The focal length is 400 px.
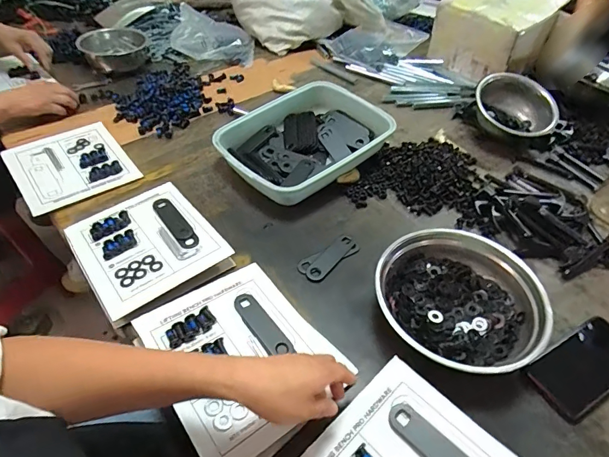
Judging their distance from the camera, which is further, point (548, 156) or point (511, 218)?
point (548, 156)

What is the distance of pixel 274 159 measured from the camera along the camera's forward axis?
0.76 m

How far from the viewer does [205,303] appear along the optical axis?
0.53 metres

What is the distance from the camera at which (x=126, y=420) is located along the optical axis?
0.51 meters

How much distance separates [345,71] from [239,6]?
39.7 cm

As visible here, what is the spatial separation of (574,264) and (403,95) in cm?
59.2

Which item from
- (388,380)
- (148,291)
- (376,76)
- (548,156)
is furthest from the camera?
(376,76)

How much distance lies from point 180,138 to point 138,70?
0.38 m

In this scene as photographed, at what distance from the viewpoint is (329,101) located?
2.876 ft

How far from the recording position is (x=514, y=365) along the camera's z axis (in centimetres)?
45.3

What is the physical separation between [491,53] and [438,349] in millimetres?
847

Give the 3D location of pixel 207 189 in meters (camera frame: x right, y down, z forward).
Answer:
(-0.180, -0.072, 0.734)

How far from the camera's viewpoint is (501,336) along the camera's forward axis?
528mm

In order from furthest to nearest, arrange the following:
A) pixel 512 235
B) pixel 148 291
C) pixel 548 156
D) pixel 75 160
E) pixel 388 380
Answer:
1. pixel 548 156
2. pixel 75 160
3. pixel 512 235
4. pixel 148 291
5. pixel 388 380

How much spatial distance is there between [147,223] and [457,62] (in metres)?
0.92

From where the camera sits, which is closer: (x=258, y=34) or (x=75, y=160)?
(x=75, y=160)

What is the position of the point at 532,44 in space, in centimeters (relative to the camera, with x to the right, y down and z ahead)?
(59.2, -47.8, 103.1)

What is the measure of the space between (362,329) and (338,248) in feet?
0.48

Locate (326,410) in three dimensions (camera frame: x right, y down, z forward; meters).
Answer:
(0.022, 0.180, 0.393)

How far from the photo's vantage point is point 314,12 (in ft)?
3.94

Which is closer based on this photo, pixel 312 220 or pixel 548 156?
pixel 312 220

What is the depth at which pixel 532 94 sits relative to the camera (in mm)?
880

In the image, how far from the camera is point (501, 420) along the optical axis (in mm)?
476
